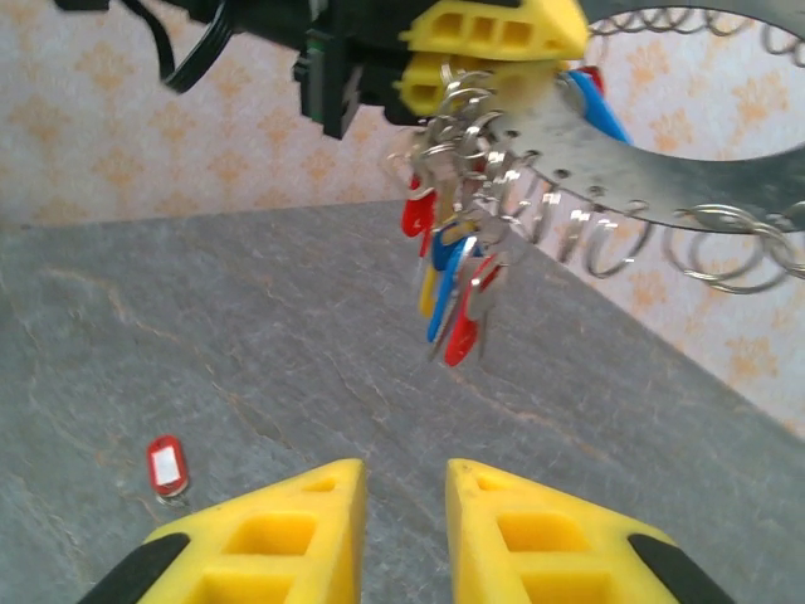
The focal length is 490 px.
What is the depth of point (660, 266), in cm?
63.2
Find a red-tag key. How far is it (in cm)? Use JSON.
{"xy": [167, 467], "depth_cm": 34.3}
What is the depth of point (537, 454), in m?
0.427
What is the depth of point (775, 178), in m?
0.130
